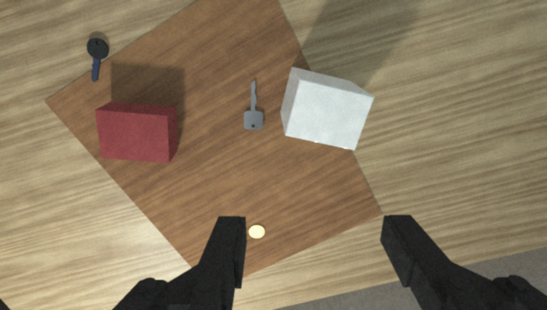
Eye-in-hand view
<question>how far apart the key at (253, 113) and the block at (324, 108)</question>
<answer>approximately 4.1 inches</answer>
<question>The key at (253, 113) or the surface at (446, 219): which one is nearer the camera?</question>
<answer>the key at (253, 113)</answer>
<question>The coin at (257, 231): more than 40 inches from the lens or not?</question>
<answer>no</answer>
<question>Compute the depth difference, the surface at (220, 192) minus the block at (324, 108).</question>
<answer>approximately 4.8 inches</answer>
<question>what depth is the surface at (295, 252) at</question>
<answer>approximately 16.8 inches</answer>
